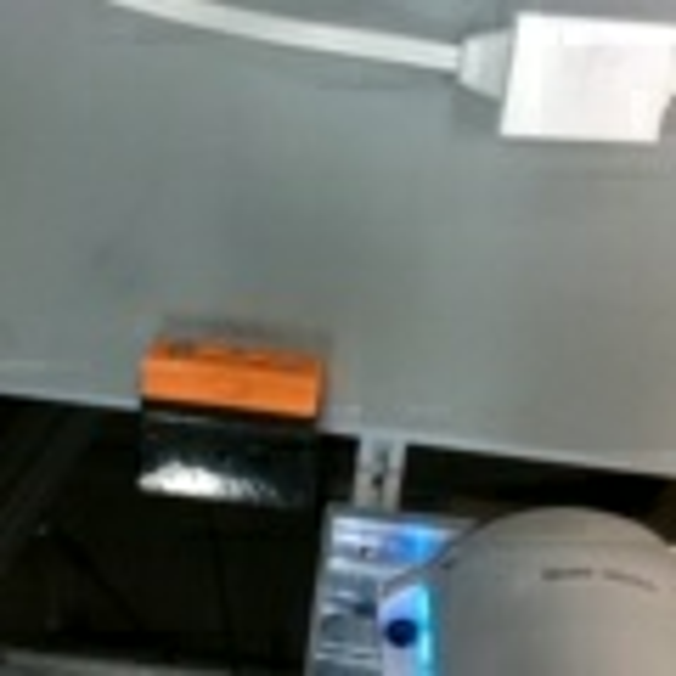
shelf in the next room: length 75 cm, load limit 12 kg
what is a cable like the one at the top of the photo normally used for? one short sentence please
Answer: it's normally used to carry power or data between devices.
how far away is the point at column 622, row 532 from the camera in this shot
Answer in cm.
Answer: 40.9 centimetres
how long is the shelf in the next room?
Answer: it's 75 cm long
How far is the point at column 583, row 571 from where the picture was taken (cm)?
Answer: 39.0 centimetres
The orange block @ column 233, row 380 — depth (cm)?
Answer: 27.7 centimetres
How far is it from the orange block @ column 233, row 380 over to the point at column 571, row 183 (cm)?
Answer: 12.2 centimetres
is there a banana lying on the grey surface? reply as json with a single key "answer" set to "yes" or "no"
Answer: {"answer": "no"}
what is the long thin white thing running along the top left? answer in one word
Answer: cable
